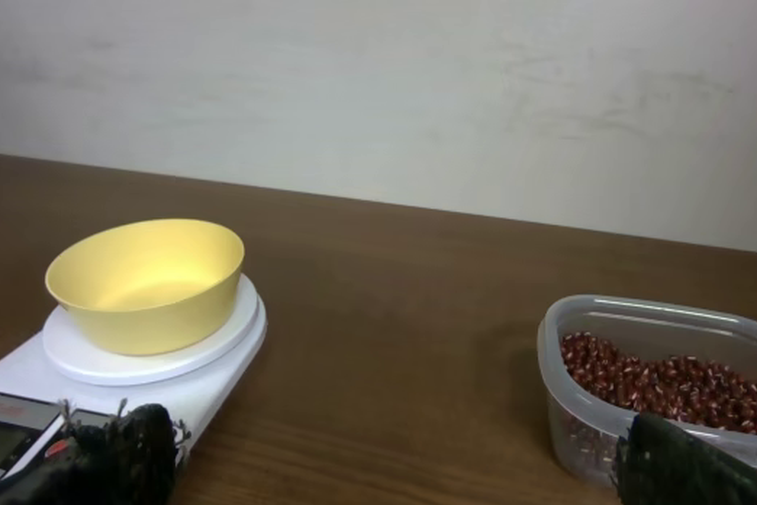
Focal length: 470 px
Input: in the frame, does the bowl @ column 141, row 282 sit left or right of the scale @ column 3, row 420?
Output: right
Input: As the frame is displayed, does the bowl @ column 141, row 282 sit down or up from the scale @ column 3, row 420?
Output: up
